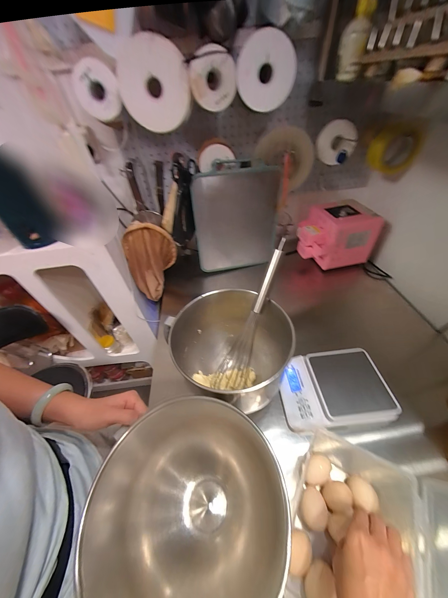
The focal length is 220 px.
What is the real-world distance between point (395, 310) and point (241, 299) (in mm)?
592

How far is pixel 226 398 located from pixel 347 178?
3.081 feet

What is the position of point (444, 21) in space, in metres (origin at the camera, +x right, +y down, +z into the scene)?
(0.342, -0.429, 0.336)

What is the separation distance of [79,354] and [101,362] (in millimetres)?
153

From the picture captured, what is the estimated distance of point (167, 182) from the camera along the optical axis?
0.814m

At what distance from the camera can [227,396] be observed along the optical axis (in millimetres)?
324

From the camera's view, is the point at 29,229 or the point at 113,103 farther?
the point at 29,229

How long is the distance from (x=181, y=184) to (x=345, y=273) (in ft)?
2.207

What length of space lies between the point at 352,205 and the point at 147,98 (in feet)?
2.295

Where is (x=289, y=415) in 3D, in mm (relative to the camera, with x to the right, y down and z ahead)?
(145, 258, 482)

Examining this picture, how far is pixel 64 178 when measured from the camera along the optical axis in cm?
65.0

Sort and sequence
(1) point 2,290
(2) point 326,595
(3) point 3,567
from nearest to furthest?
(3) point 3,567 < (2) point 326,595 < (1) point 2,290

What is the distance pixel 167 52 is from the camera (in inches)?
18.98

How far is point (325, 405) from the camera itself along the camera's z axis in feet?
1.507

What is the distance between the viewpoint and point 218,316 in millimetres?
566

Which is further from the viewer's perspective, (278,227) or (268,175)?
(278,227)

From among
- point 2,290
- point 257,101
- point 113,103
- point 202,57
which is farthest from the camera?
point 2,290

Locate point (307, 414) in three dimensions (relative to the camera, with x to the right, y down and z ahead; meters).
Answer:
(0.180, 0.247, 0.466)

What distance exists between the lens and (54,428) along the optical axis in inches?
14.83

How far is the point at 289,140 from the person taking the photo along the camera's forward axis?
24.87 inches

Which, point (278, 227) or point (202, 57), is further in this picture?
point (278, 227)

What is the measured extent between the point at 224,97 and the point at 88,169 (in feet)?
1.565

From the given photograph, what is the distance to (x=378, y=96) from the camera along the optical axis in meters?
0.528
